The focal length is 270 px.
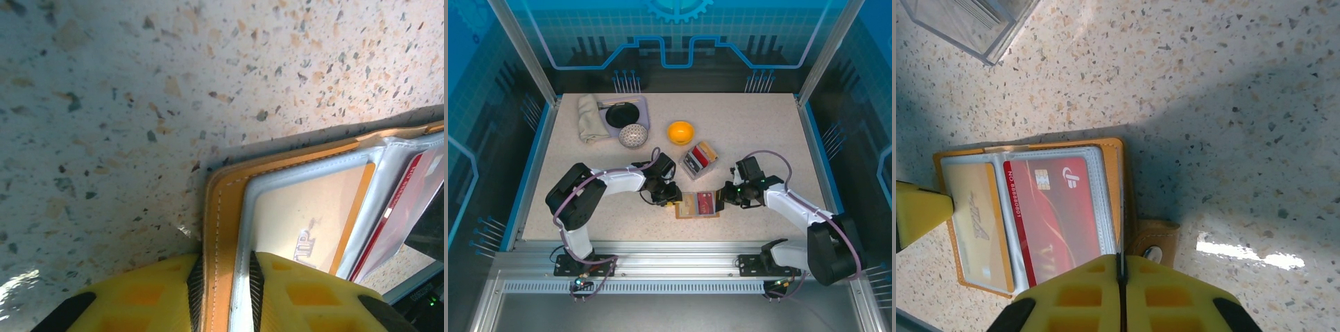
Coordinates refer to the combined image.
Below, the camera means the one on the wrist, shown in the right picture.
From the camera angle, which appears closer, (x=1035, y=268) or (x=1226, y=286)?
(x=1226, y=286)

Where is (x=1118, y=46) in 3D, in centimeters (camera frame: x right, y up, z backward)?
(0.0, 5.4, -12.0)

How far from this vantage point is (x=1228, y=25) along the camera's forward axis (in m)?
0.099

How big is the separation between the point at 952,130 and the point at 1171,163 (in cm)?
15.7

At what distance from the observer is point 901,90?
0.208 meters

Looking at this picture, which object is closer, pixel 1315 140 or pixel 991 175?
pixel 1315 140

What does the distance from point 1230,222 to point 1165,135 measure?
46 millimetres

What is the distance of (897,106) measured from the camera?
0.705ft

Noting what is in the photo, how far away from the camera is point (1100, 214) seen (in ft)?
0.433

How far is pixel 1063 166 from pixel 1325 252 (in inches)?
4.51

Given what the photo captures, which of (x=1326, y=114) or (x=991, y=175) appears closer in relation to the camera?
(x=1326, y=114)

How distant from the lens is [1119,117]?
127mm

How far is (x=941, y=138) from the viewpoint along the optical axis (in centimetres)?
19.7

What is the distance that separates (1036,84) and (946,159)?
93 millimetres

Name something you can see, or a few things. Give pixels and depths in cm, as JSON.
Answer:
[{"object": "red card", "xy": [1063, 214], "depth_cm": 14.1}]

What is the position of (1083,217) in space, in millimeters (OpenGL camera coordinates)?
(-18, -24, -136)

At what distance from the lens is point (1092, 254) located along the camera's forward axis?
0.139 meters

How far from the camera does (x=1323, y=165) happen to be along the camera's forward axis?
0.311 ft
